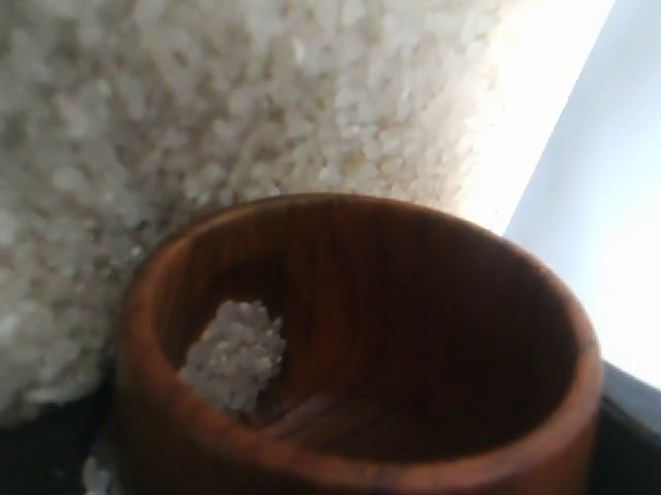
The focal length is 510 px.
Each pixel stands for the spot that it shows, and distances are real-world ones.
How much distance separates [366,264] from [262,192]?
0.028 metres

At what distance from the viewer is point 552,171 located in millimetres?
384

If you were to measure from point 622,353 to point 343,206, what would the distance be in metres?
0.316

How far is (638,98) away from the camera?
1.149 feet

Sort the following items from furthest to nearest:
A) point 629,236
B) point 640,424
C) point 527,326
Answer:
point 629,236 → point 527,326 → point 640,424

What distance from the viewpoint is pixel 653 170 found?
1.121 feet

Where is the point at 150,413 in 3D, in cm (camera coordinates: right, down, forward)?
(-2.2, 2.3, 6.4)

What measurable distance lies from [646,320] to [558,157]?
12.7 cm

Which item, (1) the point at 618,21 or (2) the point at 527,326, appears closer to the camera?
(2) the point at 527,326

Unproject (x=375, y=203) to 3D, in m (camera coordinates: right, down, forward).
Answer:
(0.010, -0.005, 0.110)

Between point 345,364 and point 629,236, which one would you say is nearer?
point 345,364

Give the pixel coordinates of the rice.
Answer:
(208, 103)

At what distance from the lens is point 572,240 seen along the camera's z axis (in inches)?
14.59

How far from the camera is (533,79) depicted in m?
0.233

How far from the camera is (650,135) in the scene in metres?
0.345

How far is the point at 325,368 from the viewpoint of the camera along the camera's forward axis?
118 mm

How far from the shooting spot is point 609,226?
1.166 feet
